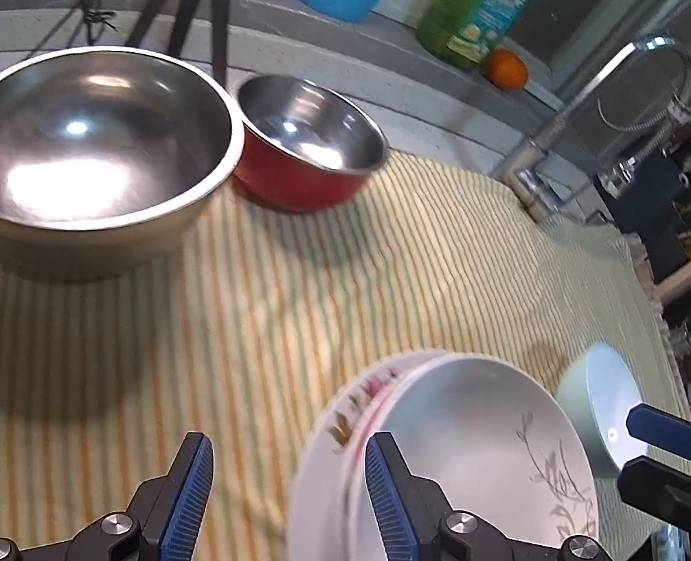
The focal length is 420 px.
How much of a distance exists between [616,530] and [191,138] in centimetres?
46.2

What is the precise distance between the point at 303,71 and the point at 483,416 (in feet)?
1.31

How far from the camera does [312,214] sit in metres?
0.28

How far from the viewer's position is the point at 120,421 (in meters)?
0.16

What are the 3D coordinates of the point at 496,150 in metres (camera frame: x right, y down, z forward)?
(0.237, -0.205, 0.608)

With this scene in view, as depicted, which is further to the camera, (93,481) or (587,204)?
(587,204)

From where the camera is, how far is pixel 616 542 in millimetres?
277

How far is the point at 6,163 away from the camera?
15.2 centimetres

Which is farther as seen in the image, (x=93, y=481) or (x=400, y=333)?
(x=400, y=333)

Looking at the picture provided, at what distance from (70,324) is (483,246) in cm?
32.7

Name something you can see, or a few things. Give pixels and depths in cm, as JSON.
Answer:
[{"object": "red bowl", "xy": [308, 142], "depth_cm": 29.5}, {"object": "large steel bowl", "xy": [91, 152], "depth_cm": 19.2}, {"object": "flowered plate", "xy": [332, 462], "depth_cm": 17.1}, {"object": "striped cloth", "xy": [91, 373], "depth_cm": 16.2}]

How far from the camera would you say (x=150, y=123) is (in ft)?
0.67

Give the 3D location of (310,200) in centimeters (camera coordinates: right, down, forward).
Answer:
(-2.0, -4.8, 25.1)

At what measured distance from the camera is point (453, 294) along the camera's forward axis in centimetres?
30.6

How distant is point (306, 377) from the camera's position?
0.703ft

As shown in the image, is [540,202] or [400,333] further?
[540,202]

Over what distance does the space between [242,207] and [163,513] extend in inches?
8.21

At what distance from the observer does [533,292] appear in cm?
37.4
